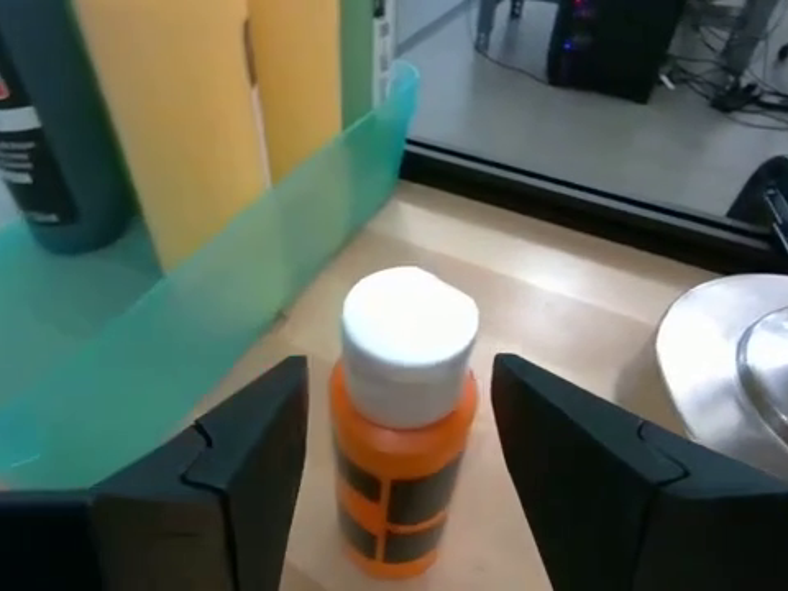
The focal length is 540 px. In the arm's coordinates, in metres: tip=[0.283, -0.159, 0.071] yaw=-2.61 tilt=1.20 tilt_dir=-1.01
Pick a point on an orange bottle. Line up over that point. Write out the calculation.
Orange bottle: at (403, 430)
Going straight down, the gripper lands at: (412, 380)
Error right in the picture ≈ -0.002 m
Error up in the picture ≈ -0.006 m
Picture right, in the arm's axes = (cos(yaw), sin(yaw)) = (cos(-2.61), sin(-2.61)) = (-0.862, -0.507)
Picture up, in the arm's axes = (-sin(yaw), cos(yaw)) = (0.507, -0.862)
Move = error right × picture right + error up × picture up = -0.002 × (-0.862, -0.507) + (-0.006) × (0.507, -0.862) = (-0.001, 0.006) m
New position = tip + move = (0.283, -0.159) + (-0.001, 0.006) = (0.282, -0.153) m
Length of the move = √((-0.001)² + 0.006²) = 0.006 m
Lined up before moving (within 0.02 m)? 0.006 < 0.02, so yes
